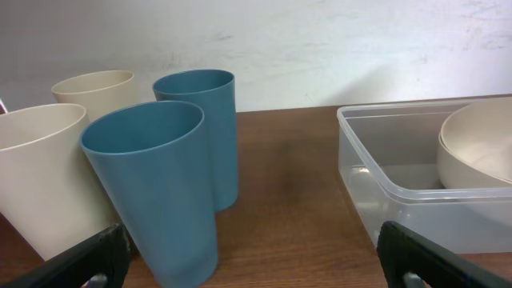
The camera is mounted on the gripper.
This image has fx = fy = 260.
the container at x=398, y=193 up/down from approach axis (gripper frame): down 62 mm
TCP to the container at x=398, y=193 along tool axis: 109 mm
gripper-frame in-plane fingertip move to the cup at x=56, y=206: left 176 mm and down 77 mm
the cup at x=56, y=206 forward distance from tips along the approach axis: 108 mm
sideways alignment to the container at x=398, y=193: right 122 mm
